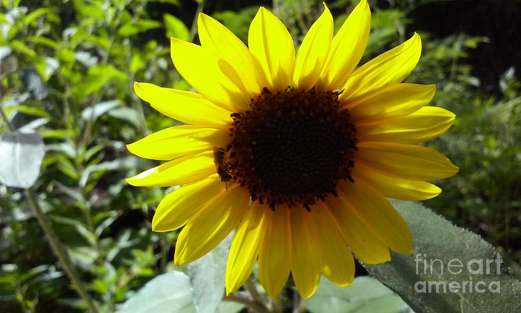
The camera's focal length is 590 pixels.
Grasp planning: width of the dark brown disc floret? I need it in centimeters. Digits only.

4.2

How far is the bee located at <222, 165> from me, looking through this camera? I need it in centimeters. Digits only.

18.0

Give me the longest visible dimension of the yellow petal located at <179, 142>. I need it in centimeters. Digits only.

3.0

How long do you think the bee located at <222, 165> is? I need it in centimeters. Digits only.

1.3

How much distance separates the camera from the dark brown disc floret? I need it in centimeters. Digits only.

19.4

